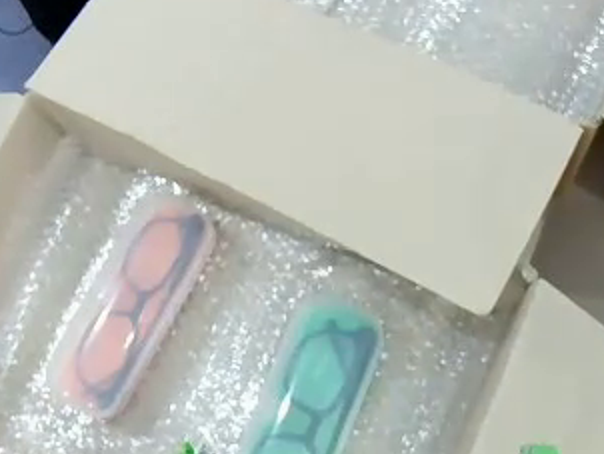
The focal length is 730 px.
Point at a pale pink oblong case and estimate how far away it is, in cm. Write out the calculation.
Position in the image: (137, 309)
Opposite edges: (76, 402), (190, 202)
Apparent span = √((190 − 76)² + (402 − 202)²) = 230 px
True span ≈ 16.8 cm
Depth = focal length × true span ÷ apparent span = 730 × 16.8 ÷ 230 = 53.3 cm
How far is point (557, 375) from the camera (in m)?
0.38
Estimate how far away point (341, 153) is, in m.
0.45
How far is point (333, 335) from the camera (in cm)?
46.9
